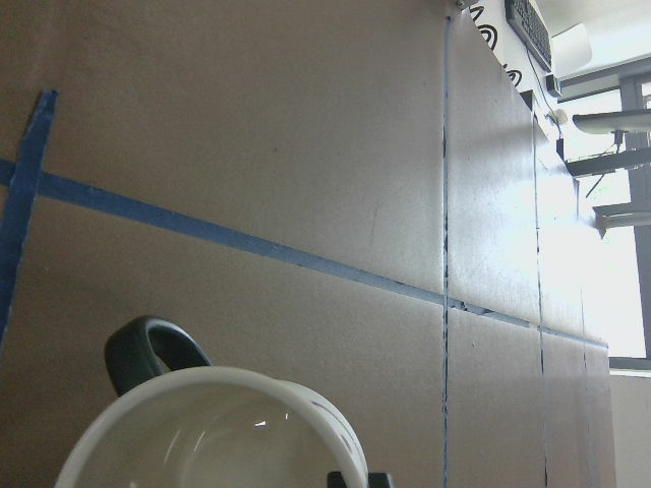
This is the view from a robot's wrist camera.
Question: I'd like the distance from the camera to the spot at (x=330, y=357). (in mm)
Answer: 328 mm from the camera.

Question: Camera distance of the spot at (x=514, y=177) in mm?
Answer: The spot at (x=514, y=177) sits about 725 mm away.

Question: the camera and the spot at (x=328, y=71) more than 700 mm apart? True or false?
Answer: False

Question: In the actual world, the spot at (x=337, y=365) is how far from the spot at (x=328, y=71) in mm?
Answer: About 217 mm, straight-line.

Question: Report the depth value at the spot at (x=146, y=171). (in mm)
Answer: I'd estimate 227 mm.

